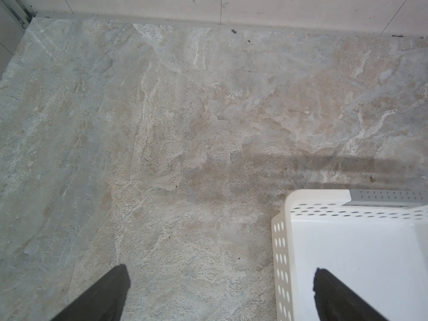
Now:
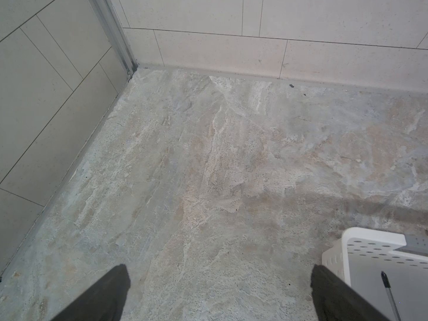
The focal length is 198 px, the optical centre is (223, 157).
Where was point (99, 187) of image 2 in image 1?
out of view
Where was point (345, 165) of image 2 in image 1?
[294, 119]
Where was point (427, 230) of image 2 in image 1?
[371, 177]
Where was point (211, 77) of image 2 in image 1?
[135, 25]
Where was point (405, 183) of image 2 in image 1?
[351, 132]
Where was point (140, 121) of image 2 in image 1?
[42, 91]
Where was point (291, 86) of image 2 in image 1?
[234, 31]
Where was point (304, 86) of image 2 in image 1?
[248, 31]
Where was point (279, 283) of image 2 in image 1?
[228, 258]
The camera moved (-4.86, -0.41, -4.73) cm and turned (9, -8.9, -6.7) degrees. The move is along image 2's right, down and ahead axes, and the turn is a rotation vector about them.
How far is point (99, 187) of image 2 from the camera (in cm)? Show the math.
In image 1: out of view, so can't triangulate
Estimated depth ≈ 34.5 cm
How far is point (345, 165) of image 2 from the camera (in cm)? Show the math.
In image 1: (294, 119)
Lens distortion: small
Without the rotation = (294, 119) rotated by (-9, 8.9, 6.7) degrees = (332, 160)
Parallax in x = 332 - 345 = -13 px
Pixels from centre = 332 - 223 = 109 px
Depth = (focal length * move right - pixels from centre * move ahead) / parallax = (198 * (-4.86) - 109 * (-4.73)) / (-13) = (-962.28 - (-515.57)) / (-13) = -446.71 / (-13) = 34.4 cm
